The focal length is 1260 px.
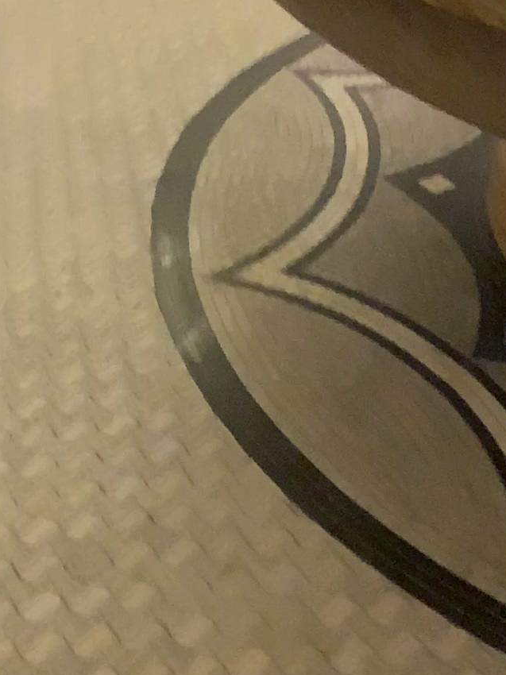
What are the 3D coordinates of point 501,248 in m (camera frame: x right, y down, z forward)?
(0.38, -0.14, 1.97)

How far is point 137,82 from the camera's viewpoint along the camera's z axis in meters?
2.43

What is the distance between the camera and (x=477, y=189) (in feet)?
6.90

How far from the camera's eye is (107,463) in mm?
1633

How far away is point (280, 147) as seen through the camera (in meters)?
2.24

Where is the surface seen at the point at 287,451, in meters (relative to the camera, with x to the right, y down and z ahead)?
(0.04, 0.15, 1.65)

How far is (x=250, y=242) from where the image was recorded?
2.00 meters

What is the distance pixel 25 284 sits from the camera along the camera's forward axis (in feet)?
6.29

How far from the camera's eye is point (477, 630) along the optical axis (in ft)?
4.73

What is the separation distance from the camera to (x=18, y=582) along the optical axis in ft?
4.85

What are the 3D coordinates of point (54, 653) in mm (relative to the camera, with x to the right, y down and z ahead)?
(-220, 349, 1403)

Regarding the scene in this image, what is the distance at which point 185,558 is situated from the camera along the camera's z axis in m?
1.52
